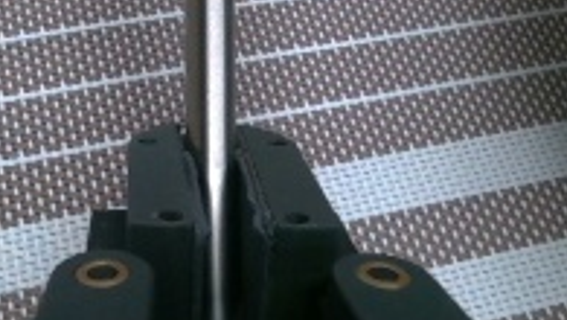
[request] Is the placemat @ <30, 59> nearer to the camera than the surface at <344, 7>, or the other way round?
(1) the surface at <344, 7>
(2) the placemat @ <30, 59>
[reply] 2
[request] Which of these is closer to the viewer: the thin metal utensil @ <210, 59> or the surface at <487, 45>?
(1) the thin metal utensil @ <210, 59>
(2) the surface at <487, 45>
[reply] 1
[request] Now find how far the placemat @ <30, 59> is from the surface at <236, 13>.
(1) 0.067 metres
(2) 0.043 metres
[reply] 2
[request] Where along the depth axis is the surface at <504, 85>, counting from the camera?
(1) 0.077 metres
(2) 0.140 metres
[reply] 2
